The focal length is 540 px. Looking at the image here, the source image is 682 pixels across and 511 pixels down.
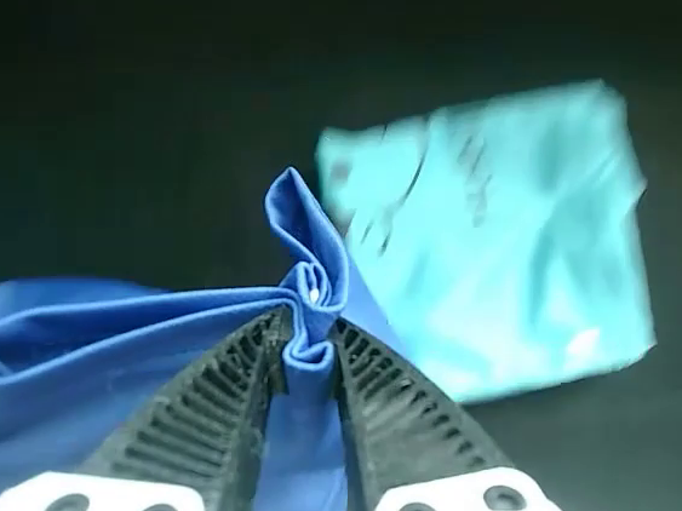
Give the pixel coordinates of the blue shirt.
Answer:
(124,344)

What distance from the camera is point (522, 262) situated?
11.63 inches

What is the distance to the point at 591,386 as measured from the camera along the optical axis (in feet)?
1.02

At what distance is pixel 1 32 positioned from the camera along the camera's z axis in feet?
1.04

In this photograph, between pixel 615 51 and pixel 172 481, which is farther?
pixel 615 51

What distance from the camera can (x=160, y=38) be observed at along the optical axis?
0.33 m

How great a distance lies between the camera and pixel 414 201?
0.30 meters

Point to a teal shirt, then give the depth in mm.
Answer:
(498,248), 295 mm

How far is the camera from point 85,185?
305 millimetres

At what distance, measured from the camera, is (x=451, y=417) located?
9.7 centimetres

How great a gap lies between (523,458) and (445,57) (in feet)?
0.79

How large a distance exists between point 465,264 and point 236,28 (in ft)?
0.65

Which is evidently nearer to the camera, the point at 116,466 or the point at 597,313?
the point at 116,466

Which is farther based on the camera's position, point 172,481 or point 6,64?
point 6,64

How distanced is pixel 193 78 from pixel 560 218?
0.23m

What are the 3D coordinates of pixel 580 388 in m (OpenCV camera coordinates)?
(0.136, 0.075, 0.311)

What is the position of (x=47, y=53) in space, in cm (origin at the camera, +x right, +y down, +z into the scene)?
(-17.0, -11.7, 31.6)

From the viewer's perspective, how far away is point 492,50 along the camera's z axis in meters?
0.34

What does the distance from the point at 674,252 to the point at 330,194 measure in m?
0.21
